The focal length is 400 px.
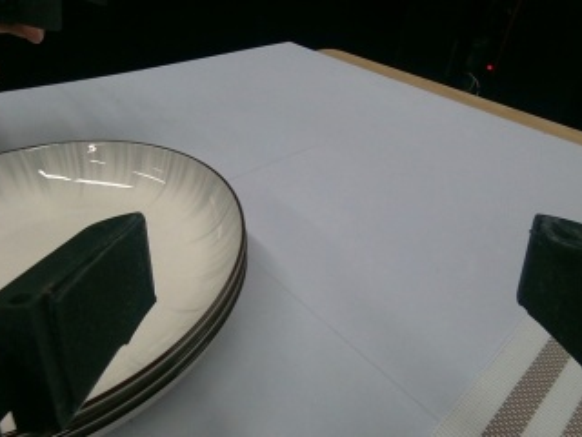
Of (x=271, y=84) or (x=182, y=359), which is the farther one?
(x=271, y=84)

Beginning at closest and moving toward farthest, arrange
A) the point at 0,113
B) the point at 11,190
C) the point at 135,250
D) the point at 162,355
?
the point at 135,250 → the point at 162,355 → the point at 11,190 → the point at 0,113

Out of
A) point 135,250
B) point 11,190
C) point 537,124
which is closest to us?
point 135,250

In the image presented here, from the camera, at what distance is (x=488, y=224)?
0.275 meters

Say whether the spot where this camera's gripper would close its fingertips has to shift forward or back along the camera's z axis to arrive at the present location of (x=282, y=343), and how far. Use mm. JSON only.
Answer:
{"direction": "forward", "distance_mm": 83}

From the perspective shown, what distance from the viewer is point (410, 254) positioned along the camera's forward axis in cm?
24.9

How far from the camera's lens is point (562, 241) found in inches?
3.03

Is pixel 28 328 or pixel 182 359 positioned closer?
pixel 28 328

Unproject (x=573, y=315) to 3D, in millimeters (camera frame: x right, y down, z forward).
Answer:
(55, 19, 75)

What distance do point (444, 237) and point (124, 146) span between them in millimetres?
214

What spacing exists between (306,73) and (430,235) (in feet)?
1.071

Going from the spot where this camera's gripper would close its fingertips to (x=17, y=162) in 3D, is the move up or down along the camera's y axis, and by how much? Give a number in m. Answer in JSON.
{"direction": "up", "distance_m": 0.039}

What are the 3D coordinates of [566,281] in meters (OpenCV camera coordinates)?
(0.055, 0.012, 0.076)

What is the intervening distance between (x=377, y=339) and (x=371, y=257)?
60 millimetres

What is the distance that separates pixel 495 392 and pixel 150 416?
0.497ft

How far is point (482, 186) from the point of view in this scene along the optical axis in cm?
31.3

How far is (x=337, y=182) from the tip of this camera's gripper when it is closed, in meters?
0.203

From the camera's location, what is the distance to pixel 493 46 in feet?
5.849

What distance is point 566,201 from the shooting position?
0.300m

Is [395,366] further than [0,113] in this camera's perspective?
No

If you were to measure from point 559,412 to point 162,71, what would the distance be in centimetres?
49.7

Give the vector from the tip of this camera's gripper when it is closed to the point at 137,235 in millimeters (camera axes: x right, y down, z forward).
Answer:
(-45, -3, -26)

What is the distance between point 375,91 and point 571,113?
4.584ft

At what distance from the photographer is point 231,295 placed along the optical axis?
168mm

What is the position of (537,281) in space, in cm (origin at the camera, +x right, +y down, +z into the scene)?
(5.3, 1.4, 8.3)

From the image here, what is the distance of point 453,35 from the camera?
1512 mm

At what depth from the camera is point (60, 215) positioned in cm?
24.6
